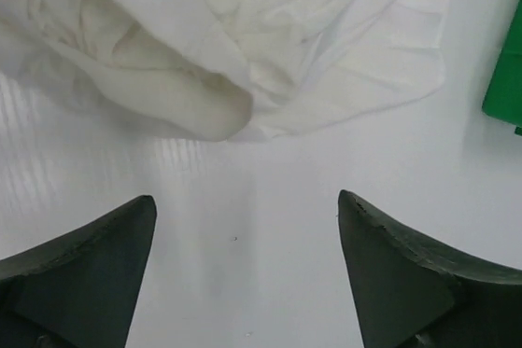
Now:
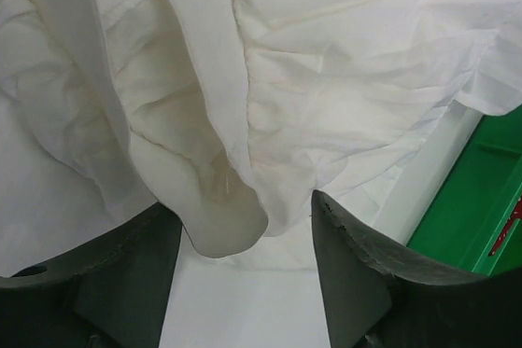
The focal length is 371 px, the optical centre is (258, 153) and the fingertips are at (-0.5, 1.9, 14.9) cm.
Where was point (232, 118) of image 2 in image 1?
[178, 22]
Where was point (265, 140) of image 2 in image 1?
[234, 19]
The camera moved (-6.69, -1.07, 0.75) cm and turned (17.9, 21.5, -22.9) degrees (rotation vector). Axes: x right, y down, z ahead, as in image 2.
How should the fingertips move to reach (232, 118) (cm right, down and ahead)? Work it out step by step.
Match in image 1: (178, 22)
Lens distortion: small
Without the rotation = (178, 22) rotated by (-17.9, -21.5, 22.9) degrees = (69, 82)
Disparity in x = 69 - 232 = -163 px
Pixels from centre = 69 - 258 = -189 px
Depth = (focal length × move right - pixels from centre × move ahead) / disparity = (371 × (-6.69) - (-189) × 0.75) / (-163) = (-2481.99 - (-141.75)) / (-163) = -2340.24 / (-163) = 14.4 cm
Right of the camera = (x - centre x) × depth / focal length = (232 - 258) × 14.4 / 371 = -1.0 cm
Down from the camera = (y - centre y) × depth / focal length = (118 - 153) × 14.4 / 371 = -1.4 cm
From the fingertips = (right, down, depth) - fingertips = (-1.0, -1.4, 14.4) - (-0.5, 1.9, 14.9) = (-0.5, -3.3, -0.5) cm
Between the fingers? no
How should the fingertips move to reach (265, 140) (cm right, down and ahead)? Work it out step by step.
Match in image 1: (234, 19)
Lens distortion: small
Without the rotation = (234, 19) rotated by (-17.9, -21.5, 22.9) degrees = (127, 107)
Disparity in x = 127 - 265 = -138 px
Pixels from centre = 127 - 258 = -131 px
Depth = (focal length × move right - pixels from centre × move ahead) / disparity = (371 × (-6.69) - (-131) × 0.75) / (-138) = (-2481.99 - (-98.25)) / (-138) = -2383.74 / (-138) = 17.3 cm
Right of the camera = (x - centre x) × depth / focal length = (265 - 258) × 17.3 / 371 = 0.3 cm
Down from the camera = (y - centre y) × depth / focal length = (140 - 153) × 17.3 / 371 = -0.6 cm
From the fingertips = (right, down, depth) - fingertips = (0.3, -0.6, 17.3) - (-0.5, 1.9, 14.9) = (0.8, -2.5, 2.4) cm
Between the fingers? no
